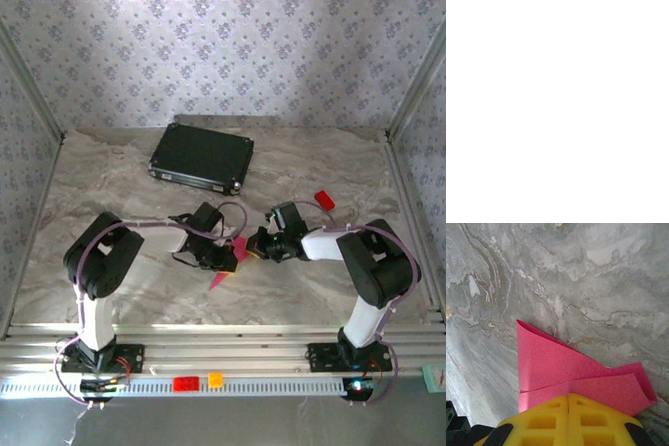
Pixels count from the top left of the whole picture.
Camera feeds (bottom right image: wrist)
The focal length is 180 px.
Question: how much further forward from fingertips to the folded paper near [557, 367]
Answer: approx. 8mm

